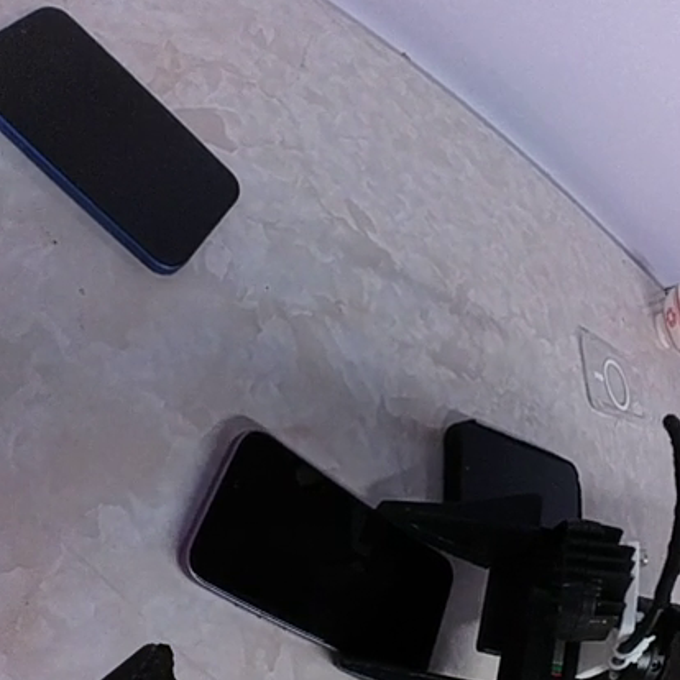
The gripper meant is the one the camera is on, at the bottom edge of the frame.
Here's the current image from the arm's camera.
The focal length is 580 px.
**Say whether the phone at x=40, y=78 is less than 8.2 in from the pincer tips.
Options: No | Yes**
No

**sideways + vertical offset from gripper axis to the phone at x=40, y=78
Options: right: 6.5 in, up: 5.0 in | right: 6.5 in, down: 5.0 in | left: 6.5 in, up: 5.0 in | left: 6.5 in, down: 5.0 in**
left: 6.5 in, up: 5.0 in

